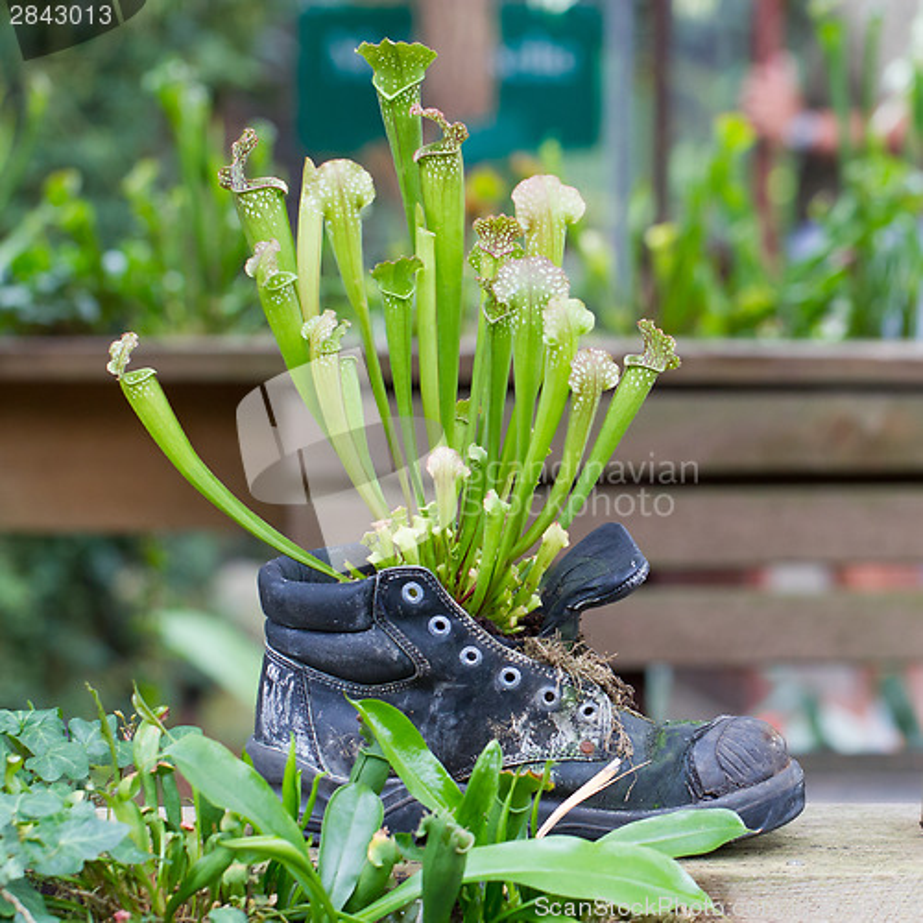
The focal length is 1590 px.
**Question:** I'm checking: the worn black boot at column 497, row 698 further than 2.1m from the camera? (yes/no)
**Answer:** no

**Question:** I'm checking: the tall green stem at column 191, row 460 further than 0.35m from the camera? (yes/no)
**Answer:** yes

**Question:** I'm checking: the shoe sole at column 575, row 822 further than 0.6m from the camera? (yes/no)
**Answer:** yes

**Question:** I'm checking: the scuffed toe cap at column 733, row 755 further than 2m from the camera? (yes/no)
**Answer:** no

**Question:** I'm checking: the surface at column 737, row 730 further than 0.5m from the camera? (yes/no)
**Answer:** yes

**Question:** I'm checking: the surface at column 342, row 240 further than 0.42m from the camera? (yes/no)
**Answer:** yes

